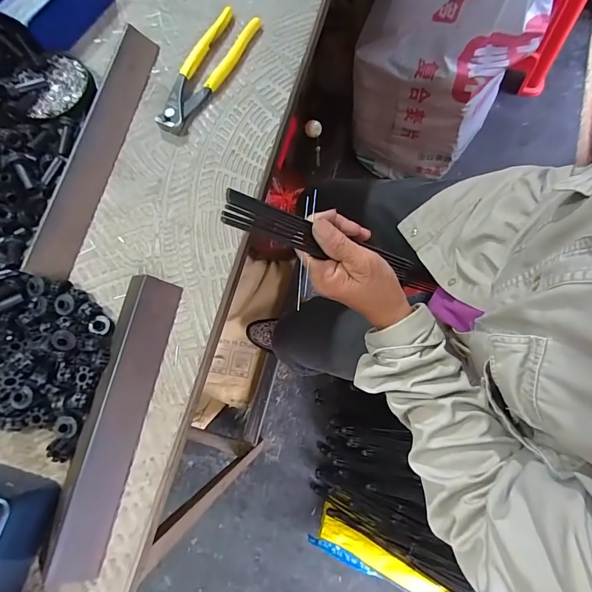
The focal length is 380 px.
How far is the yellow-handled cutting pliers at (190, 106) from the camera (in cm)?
40.6
